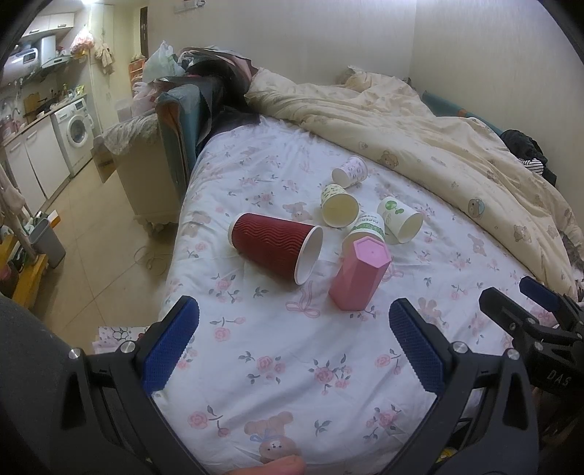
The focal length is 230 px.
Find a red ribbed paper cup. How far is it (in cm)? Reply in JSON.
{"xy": [275, 247], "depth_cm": 29.2}
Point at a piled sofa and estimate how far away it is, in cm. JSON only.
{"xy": [183, 120], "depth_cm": 45.2}
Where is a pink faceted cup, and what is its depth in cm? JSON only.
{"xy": [358, 277], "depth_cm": 26.1}
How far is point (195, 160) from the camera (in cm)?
55.7
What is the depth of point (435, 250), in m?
0.396
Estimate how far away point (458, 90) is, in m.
0.972
